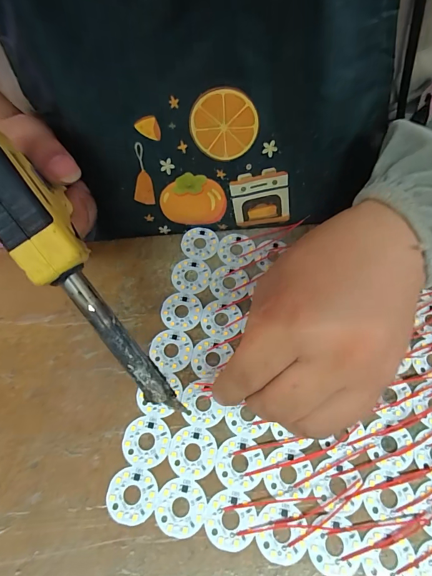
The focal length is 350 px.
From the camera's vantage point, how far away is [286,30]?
18.7cm

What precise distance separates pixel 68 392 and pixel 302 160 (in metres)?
0.229

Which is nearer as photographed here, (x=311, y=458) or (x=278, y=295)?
(x=278, y=295)

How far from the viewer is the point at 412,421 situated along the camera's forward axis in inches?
9.24

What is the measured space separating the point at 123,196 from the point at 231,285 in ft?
0.352

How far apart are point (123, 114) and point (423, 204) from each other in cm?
18.7

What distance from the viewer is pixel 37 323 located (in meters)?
0.266

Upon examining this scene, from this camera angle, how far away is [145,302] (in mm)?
272

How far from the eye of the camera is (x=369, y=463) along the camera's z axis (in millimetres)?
224

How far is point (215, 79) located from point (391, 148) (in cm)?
10.9

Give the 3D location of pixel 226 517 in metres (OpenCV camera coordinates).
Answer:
(0.006, 0.137, 0.212)

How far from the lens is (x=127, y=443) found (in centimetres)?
22.9

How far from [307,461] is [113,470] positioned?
123 millimetres

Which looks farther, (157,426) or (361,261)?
(157,426)

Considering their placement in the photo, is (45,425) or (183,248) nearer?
(45,425)

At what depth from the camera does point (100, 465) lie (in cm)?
22.5

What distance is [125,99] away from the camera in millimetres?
224

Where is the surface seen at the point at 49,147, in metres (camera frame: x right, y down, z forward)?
(-0.101, -0.086, 0.215)

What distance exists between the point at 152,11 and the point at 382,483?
306 millimetres

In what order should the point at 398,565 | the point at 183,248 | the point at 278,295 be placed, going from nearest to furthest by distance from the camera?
the point at 278,295 → the point at 398,565 → the point at 183,248

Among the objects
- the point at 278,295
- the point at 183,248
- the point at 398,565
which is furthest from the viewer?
the point at 183,248

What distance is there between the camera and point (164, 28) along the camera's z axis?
0.196 metres

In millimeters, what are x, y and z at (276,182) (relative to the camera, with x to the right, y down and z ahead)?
(44, -78, 260)
